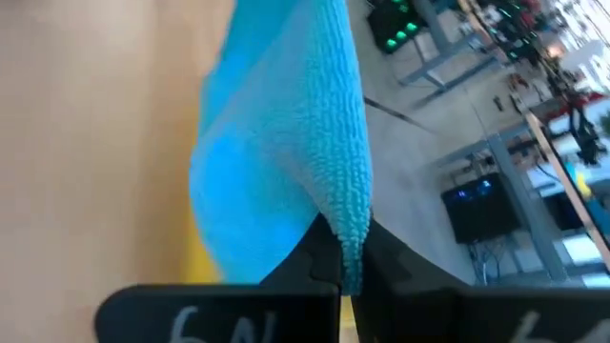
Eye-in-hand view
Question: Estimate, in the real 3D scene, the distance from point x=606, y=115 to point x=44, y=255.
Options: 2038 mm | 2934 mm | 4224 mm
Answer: 4224 mm

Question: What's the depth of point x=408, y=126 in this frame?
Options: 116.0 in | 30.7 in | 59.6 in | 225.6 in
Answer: 116.0 in

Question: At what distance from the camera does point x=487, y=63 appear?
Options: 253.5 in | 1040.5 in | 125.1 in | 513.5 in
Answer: 125.1 in

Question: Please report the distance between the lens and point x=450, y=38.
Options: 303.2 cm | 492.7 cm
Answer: 303.2 cm

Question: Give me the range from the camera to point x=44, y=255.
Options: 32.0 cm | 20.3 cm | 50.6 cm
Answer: 20.3 cm

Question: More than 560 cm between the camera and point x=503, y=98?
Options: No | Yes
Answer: No

